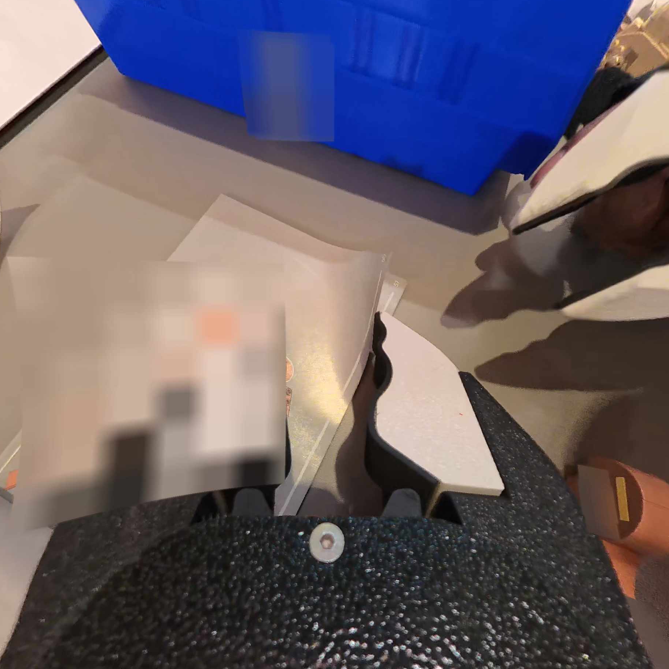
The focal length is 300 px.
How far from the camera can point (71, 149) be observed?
19.1 centimetres

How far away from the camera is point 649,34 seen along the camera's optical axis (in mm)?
198

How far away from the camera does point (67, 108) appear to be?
0.20 metres

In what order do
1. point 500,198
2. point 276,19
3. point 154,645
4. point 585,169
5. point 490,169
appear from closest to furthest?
point 154,645, point 585,169, point 276,19, point 490,169, point 500,198

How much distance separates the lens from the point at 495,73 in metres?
0.13

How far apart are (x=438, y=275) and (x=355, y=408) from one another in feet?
0.31

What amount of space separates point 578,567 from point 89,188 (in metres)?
0.27

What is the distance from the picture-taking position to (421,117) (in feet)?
0.54

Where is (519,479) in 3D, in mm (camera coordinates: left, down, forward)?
(-39, 31, 62)

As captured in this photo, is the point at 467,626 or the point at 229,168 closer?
the point at 467,626

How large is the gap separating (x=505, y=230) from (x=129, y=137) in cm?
25.5

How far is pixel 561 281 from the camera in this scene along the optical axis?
7.21 inches

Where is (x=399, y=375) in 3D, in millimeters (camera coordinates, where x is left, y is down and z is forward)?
(-20, 13, 90)

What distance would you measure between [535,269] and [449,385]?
5.66 inches

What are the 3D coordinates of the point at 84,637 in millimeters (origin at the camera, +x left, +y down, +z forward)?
(33, 40, 38)

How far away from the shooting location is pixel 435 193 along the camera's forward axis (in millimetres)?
200

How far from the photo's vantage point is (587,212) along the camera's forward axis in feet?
0.59

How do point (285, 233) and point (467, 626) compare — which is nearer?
point (467, 626)

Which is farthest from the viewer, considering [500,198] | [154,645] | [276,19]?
[500,198]

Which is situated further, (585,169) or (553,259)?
(553,259)

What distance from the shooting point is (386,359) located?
0.321ft

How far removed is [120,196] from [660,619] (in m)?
0.35

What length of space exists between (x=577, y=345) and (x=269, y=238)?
0.618 ft
